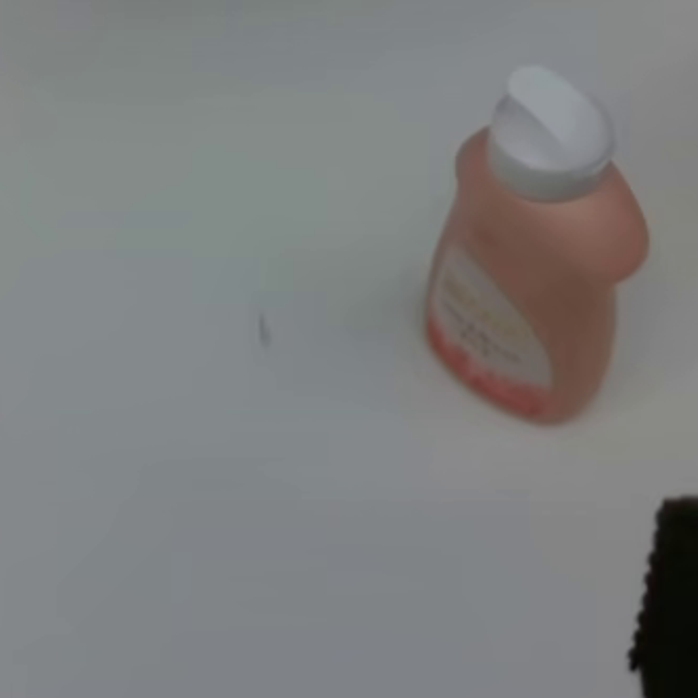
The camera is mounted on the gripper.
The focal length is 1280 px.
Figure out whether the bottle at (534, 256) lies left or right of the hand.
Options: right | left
right
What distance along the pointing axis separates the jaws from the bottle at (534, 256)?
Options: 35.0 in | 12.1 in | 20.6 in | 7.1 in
7.1 in
